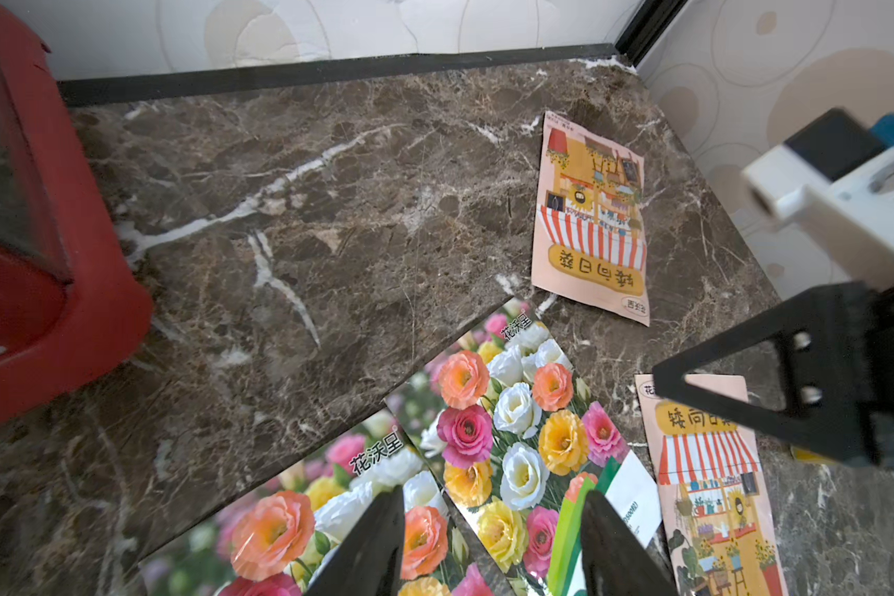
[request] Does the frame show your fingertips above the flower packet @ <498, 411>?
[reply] No.
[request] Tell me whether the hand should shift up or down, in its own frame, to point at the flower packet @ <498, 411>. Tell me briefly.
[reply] You'd move down.
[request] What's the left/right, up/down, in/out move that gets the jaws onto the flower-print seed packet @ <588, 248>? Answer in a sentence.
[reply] The fingertips need to go 8.3 cm to the right, 0.1 cm up and 21.7 cm forward.
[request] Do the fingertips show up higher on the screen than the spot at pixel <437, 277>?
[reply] No.
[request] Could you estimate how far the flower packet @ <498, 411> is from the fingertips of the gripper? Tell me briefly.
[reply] Roughly 11.9 cm.
